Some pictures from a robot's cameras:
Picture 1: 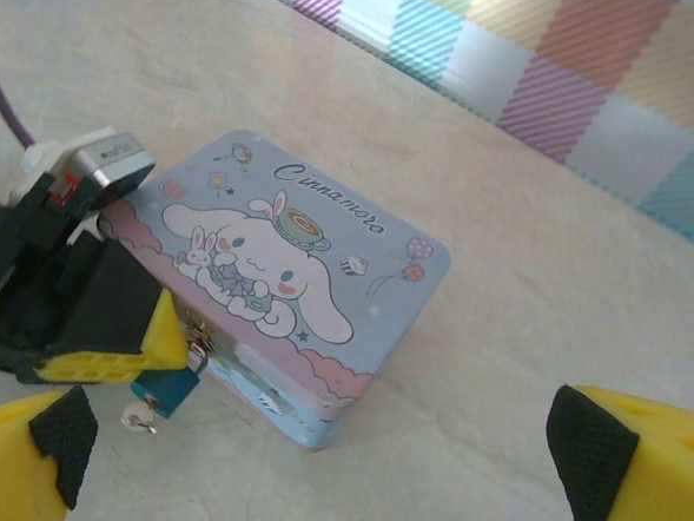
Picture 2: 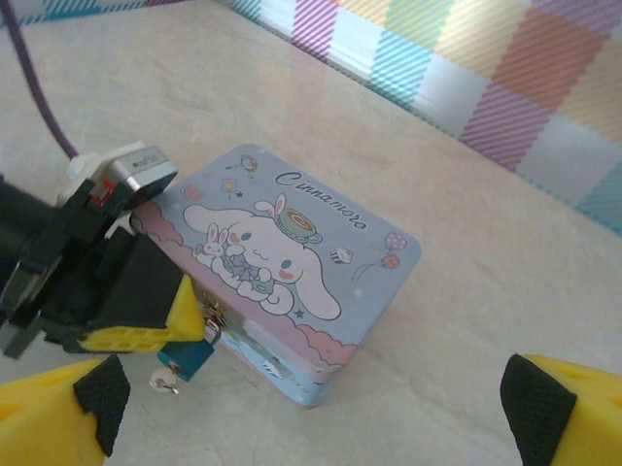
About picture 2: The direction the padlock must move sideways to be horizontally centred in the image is right.
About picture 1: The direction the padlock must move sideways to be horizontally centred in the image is right.
